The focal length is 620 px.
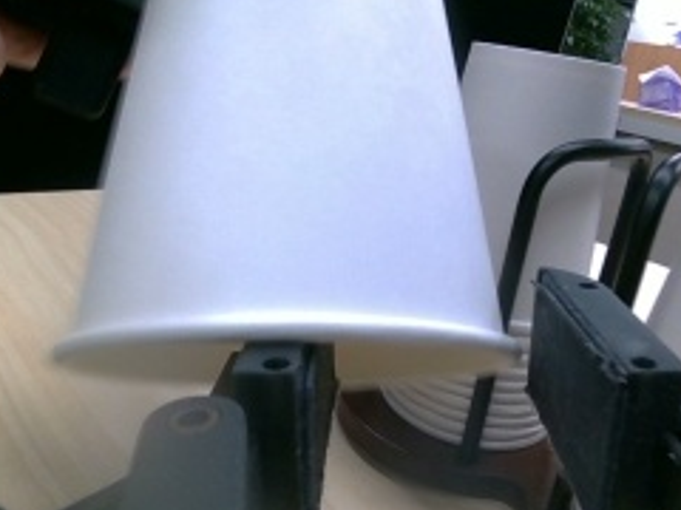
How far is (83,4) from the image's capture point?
17.3 centimetres

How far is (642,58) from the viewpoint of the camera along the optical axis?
2.848 m

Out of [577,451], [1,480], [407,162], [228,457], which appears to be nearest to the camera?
[228,457]

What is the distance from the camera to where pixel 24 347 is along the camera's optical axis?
0.275 metres

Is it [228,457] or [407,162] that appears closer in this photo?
[228,457]

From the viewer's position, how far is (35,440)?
219mm

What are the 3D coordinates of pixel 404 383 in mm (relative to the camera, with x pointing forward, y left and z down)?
(238, -25, 50)

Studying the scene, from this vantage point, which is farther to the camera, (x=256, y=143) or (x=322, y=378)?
(x=256, y=143)

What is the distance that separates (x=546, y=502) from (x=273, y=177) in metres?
0.163

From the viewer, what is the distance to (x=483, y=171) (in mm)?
204

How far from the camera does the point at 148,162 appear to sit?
104 mm

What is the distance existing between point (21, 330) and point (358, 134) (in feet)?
0.797

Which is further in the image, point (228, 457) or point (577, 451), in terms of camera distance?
point (577, 451)

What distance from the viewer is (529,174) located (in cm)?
18.3

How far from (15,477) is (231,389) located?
16.7 centimetres

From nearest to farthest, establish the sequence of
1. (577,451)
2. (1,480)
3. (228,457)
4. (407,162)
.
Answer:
(228,457), (577,451), (407,162), (1,480)

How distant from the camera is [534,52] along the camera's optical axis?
0.628 feet

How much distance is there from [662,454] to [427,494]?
15.7 cm

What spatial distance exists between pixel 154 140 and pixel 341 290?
0.041 m

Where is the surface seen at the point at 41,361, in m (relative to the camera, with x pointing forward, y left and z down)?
(0.265, 0.125, 0.045)

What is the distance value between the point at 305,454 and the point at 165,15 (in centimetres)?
8.4

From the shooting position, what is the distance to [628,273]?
163 millimetres

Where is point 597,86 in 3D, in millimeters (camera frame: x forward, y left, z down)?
(193, -82, -54)
